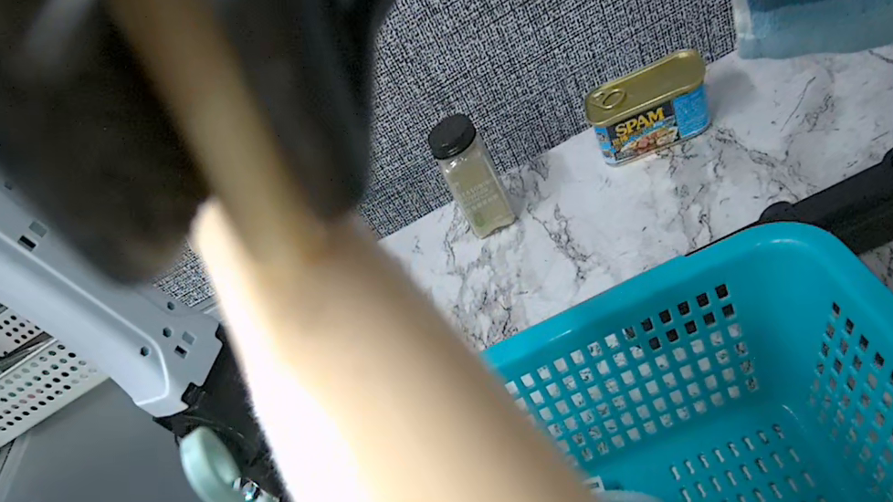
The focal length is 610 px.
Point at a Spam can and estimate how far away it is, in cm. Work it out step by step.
Pixel: (642, 110)
Endpoints: (637, 71), (668, 143)
Size in the image = √((668 - 637)² + (143 - 71)²) = 78 px
Real size ≈ 6.5 cm
Depth = focal length · real size / size in the image = 610 · 6.5 / 78 = 50.8 cm
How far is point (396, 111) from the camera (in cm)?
66.7
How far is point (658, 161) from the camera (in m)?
0.551
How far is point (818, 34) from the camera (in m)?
0.242
